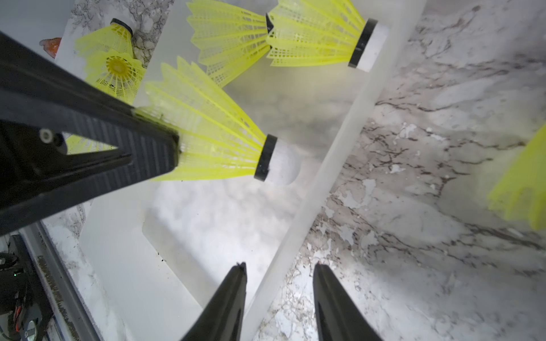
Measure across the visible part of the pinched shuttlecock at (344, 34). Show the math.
True size ≈ 6.9 cm
Edges: (271, 30), (386, 37)
Size in the image = √((386 - 271)² + (37 - 30)²) = 115 px
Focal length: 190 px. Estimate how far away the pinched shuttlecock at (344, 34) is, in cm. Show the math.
Depth = focal length × true size / size in the image = 190 × 6.9 / 115 = 11.4 cm
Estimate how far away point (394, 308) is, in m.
0.120
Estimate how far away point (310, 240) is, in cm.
14.5
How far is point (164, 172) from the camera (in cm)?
7.6
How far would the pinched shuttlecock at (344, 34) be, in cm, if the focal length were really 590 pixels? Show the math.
Depth = focal length × true size / size in the image = 590 × 6.9 / 115 = 35.4 cm
